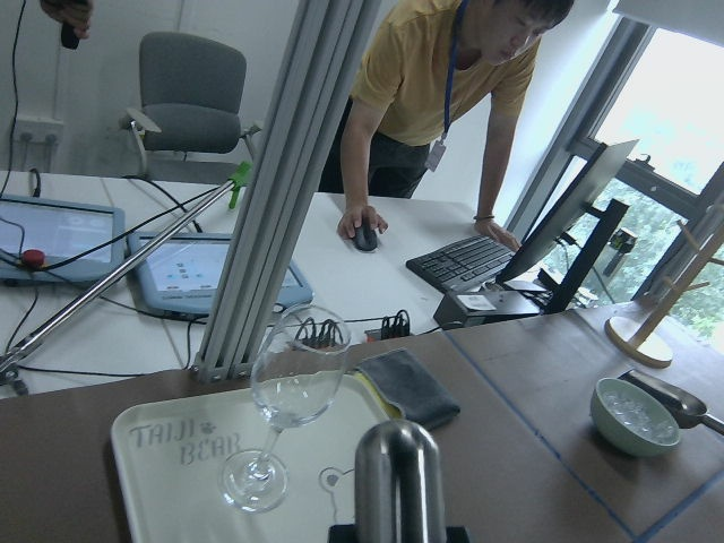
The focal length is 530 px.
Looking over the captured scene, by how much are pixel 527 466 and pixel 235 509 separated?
390mm

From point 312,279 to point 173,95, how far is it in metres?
1.382

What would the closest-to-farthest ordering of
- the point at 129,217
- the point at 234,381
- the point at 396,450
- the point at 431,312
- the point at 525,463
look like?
the point at 396,450, the point at 234,381, the point at 525,463, the point at 129,217, the point at 431,312

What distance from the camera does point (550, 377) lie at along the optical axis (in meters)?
0.899

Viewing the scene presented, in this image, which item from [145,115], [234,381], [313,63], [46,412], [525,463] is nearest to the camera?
[313,63]

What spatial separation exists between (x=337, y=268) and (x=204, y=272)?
1.045 ft

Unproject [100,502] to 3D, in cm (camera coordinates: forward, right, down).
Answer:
(45.1, -22.6, 19.6)

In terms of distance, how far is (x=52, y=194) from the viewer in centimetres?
103.8

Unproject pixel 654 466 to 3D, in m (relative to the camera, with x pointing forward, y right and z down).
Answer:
(0.788, 0.439, 0.289)

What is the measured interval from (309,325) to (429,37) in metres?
1.038

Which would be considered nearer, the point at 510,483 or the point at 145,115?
the point at 510,483

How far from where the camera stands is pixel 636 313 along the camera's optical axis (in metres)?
1.284

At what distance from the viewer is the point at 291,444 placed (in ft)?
1.899

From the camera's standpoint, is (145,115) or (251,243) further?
(145,115)

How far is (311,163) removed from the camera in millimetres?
513

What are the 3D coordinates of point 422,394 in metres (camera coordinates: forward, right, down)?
(0.703, 0.080, 0.160)

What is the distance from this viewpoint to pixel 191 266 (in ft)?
3.126

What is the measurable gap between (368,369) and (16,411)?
1.318 ft

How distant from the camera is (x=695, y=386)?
107.4 cm

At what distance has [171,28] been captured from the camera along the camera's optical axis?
6.868 ft

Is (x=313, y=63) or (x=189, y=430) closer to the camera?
(x=313, y=63)

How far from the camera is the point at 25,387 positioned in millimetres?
640

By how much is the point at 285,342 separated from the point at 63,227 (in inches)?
28.09
